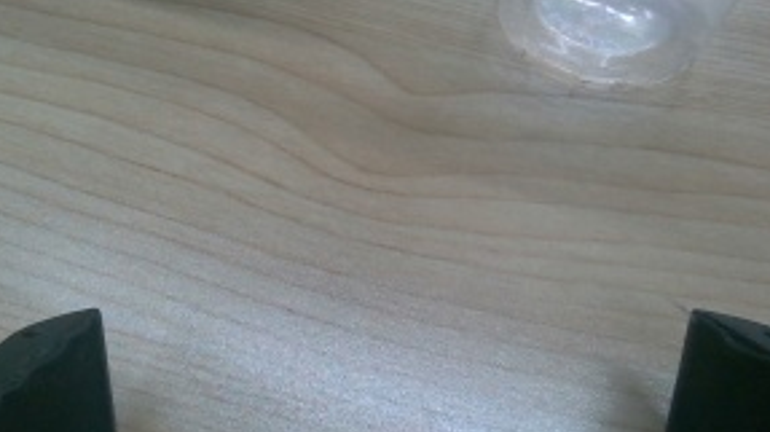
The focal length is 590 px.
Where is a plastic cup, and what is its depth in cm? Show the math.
Position in the image: (615, 28)
Opposite edges: (505, 30), (712, 30)
Span in pixels = 712 − 505 = 207 px
Actual span ≈ 5.0 cm
Distance from the camera = focal length × actual span / span in pixels = 590 × 5.0 / 207 = 14.3 cm
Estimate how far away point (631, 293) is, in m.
0.109
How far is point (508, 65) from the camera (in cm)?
13.6
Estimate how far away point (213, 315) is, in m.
0.108
